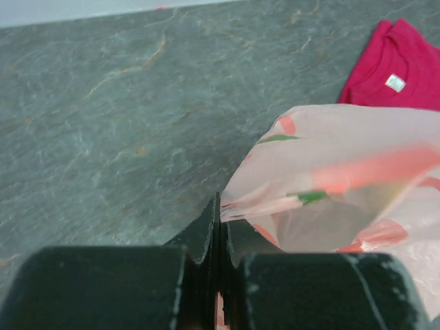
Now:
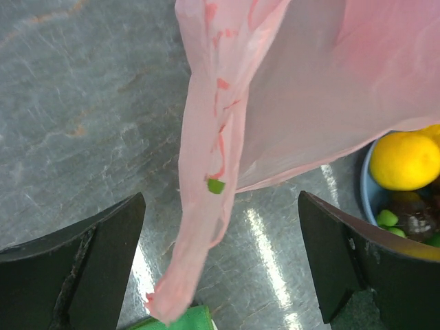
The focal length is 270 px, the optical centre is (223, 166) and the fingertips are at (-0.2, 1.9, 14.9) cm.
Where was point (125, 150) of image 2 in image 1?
[173, 168]
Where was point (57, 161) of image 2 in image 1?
[124, 172]
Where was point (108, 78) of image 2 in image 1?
[166, 114]
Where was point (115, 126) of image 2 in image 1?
[168, 149]
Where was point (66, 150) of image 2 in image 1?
[131, 165]
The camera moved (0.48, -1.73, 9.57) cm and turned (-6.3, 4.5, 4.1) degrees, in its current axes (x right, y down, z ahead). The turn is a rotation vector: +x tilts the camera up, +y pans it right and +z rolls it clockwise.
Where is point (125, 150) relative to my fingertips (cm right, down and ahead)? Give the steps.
In image 1: (173, 168)
Lens distortion: small
Corrected for the turn = (173, 168) rotated by (6.3, -4.5, -4.1) degrees = (150, 142)
Disparity in x = 150 - 125 = 25 px
Pixels from centre = 150 - 223 = -73 px
Depth = (focal length * move right - pixels from centre * move ahead) / disparity = (270 * 0.48 - (-73) * 9.57) / 25 = (129.6 - (-698.61)) / 25 = 828.21 / 25 = 33.1 cm
Right of the camera ≈ -12.2 cm
Down from the camera ≈ -2.0 cm
From the fingertips = (right, down, depth) - fingertips = (-12.2, -2.0, 33.1) - (-0.2, 1.9, 14.9) = (-12.0, -3.9, 18.2) cm
If I closed now, would that point be between the fingertips? no
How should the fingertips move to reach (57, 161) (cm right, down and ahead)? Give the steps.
In image 1: (124, 172)
Lens distortion: small
Corrected for the turn = (124, 172) rotated by (6.3, -4.5, -4.1) degrees = (99, 150)
Disparity in x = 99 - 57 = 42 px
Pixels from centre = 99 - 223 = -124 px
Depth = (focal length * move right - pixels from centre * move ahead) / disparity = (270 * 0.48 - (-124) * 9.57) / 42 = (129.6 - (-1186.68)) / 42 = 1316.28 / 42 = 31.3 cm
Right of the camera ≈ -19.5 cm
Down from the camera ≈ -0.6 cm
From the fingertips = (right, down, depth) - fingertips = (-19.5, -0.6, 31.3) - (-0.2, 1.9, 14.9) = (-19.3, -2.5, 16.4) cm
If I closed now, would that point be between the fingertips? no
